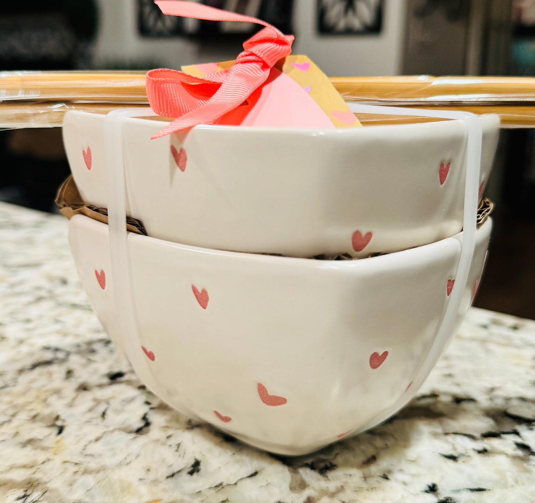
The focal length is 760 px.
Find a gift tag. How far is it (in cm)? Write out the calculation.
Pixel: (286, 97)
Opposite edges: (182, 69), (355, 116)
Size in pixels = sqrt((355 - 182)**2 + (116 - 69)**2) = 179 px
Actual size ~ 6.8 cm
Depth = focal length * actual size / size in pixels = 760 * 6.8 / 179 = 28.9 cm
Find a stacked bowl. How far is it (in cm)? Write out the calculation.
Pixel: (281, 268)
Opposite edges: (76, 258), (480, 271)
Size in pixels = sqrt((480 - 76)**2 + (271 - 258)**2) = 404 px
Actual size ~ 13.9 cm
Depth = focal length * actual size / size in pixels = 760 * 13.9 / 404 = 26.1 cm
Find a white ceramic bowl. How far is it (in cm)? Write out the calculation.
Pixel: (288, 184)
Opposite edges: (73, 175), (484, 181)
Size in pixels = sqrt((484 - 73)**2 + (181 - 175)**2) = 411 px
Actual size ~ 13.6 cm
Depth = focal length * actual size / size in pixels = 760 * 13.6 / 411 = 25.1 cm
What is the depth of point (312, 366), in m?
0.264
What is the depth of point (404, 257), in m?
0.258
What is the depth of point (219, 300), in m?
0.262
